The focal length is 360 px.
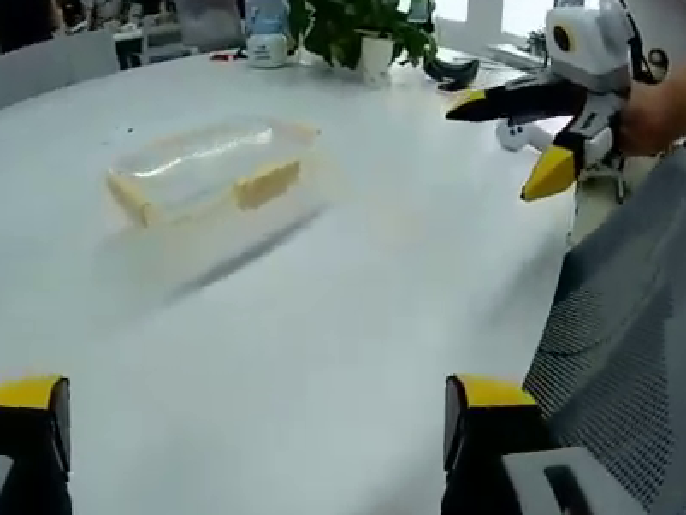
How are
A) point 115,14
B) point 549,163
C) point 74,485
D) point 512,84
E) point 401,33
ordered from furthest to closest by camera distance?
point 115,14 → point 401,33 → point 512,84 → point 549,163 → point 74,485

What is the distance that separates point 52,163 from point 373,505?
0.543 meters

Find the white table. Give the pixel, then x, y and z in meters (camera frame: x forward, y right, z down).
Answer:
(245, 363), at (0.213, -0.058, 0.067)

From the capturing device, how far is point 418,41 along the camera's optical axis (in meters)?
0.726

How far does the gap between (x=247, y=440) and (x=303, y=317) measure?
97mm

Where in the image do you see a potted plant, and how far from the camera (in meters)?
(356, 17), 0.664 meters

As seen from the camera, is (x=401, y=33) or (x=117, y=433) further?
(x=401, y=33)

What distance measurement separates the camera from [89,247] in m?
0.266

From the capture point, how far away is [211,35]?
1.851 meters

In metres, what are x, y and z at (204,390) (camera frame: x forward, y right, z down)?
(0.193, -0.078, 0.081)

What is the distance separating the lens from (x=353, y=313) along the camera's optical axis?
0.842 feet

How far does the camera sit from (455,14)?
4.470 m

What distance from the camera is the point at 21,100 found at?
2.167 ft

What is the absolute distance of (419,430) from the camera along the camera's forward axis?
0.192m

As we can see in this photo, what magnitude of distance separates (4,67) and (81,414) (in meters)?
1.101

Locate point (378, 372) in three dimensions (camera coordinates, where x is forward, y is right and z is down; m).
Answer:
(0.222, 0.025, 0.072)

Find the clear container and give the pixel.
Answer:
(211, 171)

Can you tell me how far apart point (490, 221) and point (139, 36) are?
121.53 inches

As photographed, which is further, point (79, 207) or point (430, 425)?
point (79, 207)

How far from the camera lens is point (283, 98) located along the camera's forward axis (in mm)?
644
